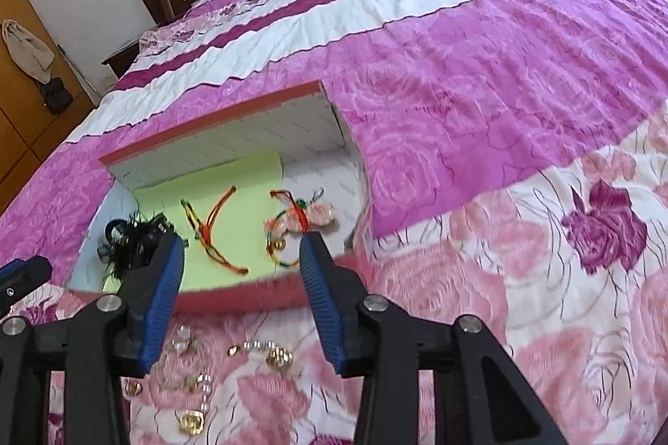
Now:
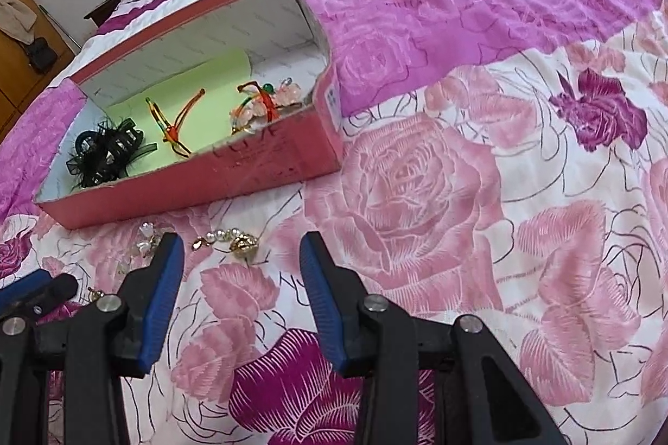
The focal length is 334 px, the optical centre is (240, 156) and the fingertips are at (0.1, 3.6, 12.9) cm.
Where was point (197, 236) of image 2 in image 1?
[232, 343]
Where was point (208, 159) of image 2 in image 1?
[250, 287]
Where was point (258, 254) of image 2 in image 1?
[291, 367]
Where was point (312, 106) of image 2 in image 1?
[352, 251]
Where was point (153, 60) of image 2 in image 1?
[185, 153]
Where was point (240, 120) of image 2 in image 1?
[274, 233]
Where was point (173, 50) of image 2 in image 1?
[206, 146]
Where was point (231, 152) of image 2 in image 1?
[273, 284]
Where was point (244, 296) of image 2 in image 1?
[278, 404]
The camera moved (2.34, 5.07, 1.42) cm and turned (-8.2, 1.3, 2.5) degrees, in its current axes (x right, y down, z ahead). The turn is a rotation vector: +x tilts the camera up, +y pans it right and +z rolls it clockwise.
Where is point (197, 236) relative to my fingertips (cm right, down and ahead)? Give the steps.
In image 1: (232, 343)
Lens distortion: too large to triangulate
Depth by eye ≈ 21.6 cm
Right of the camera = (x − centre x) × depth / focal length = (197 − 240) × 21.6 / 334 = -2.8 cm
Down from the camera = (y − centre y) × depth / focal length = (236 − 156) × 21.6 / 334 = 5.2 cm
Offset = (right, down, depth) − fingertips = (-2.8, 5.2, 21.6) − (0.1, 3.6, 12.9) = (-2.9, 1.6, 8.7) cm
Is that point where the fingertips would close? no
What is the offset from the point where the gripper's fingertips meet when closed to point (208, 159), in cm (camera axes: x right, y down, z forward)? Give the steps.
In image 1: (250, 287)
Lens distortion: too large to triangulate
Depth by eye ≈ 19.1 cm
Right of the camera = (x − centre x) × depth / focal length = (208 − 240) × 19.1 / 334 = -1.8 cm
Down from the camera = (y − centre y) × depth / focal length = (159 − 156) × 19.1 / 334 = 0.2 cm
Offset = (right, down, depth) − fingertips = (-1.8, 0.2, 19.1) − (0.1, 3.6, 12.9) = (-1.9, -3.4, 6.2) cm
Is that point where the fingertips would close? no
